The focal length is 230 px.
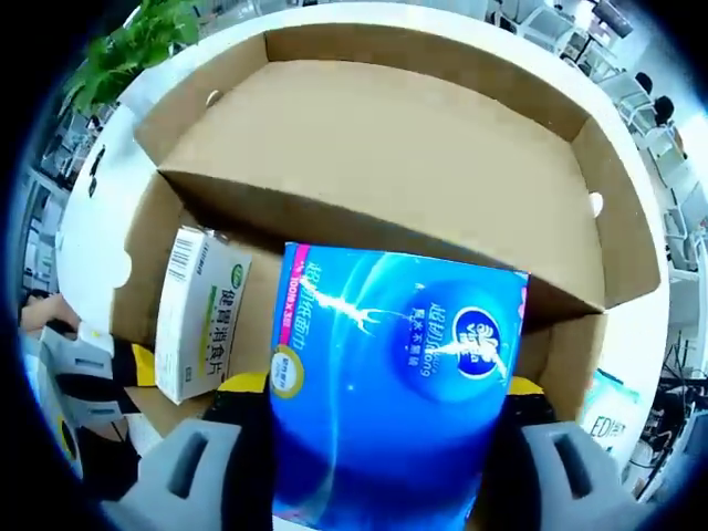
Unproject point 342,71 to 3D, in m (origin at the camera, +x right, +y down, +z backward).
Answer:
(-0.021, -0.150, -0.127)

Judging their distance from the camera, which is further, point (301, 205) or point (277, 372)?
point (301, 205)

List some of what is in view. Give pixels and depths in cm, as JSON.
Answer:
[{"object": "soft blue tissue pack", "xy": [398, 376], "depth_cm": 6.4}]

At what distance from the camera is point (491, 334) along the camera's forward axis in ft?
0.206

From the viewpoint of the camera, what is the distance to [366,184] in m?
0.092

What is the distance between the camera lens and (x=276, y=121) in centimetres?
10.5

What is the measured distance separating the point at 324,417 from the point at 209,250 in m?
0.122

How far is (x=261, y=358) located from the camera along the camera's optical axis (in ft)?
0.536

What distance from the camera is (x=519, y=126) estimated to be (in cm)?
11.7

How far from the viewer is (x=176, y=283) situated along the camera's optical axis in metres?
0.109

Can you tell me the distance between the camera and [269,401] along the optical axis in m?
0.073

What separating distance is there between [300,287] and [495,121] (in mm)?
154

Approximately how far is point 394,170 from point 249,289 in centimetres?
14.8

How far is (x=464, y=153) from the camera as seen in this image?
0.101 meters

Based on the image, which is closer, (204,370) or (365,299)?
(365,299)

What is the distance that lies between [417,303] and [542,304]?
0.093 m

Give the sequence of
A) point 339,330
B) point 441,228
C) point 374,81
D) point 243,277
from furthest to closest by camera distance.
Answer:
point 243,277, point 374,81, point 441,228, point 339,330

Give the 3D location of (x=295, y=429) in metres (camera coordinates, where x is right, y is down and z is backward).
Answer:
(-0.027, 0.057, -0.066)
